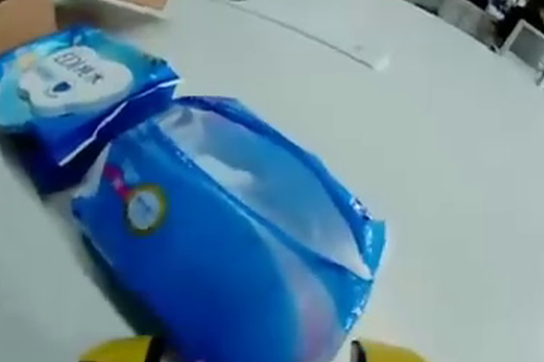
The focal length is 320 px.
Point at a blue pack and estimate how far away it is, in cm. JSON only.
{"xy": [218, 220], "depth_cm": 10.4}
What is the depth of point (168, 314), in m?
0.106
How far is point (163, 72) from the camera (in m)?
0.187
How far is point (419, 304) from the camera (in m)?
0.156
